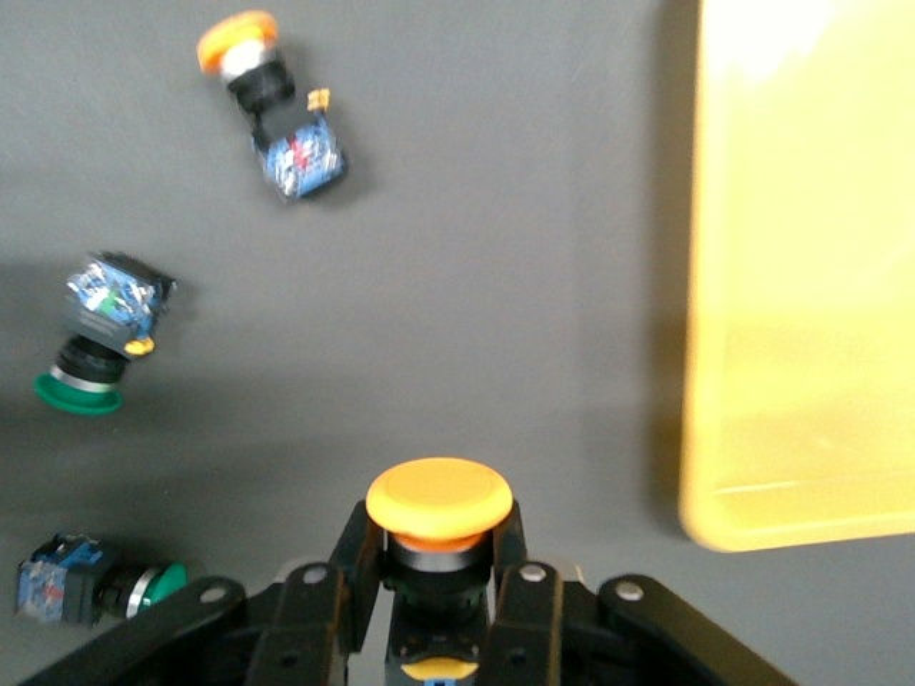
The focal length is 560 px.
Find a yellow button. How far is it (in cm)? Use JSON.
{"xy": [433, 500], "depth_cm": 14.3}
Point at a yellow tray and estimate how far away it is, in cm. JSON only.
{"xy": [798, 410], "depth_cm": 33.8}
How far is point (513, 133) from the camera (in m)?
0.29
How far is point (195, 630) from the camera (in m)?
0.10
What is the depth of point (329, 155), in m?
0.26
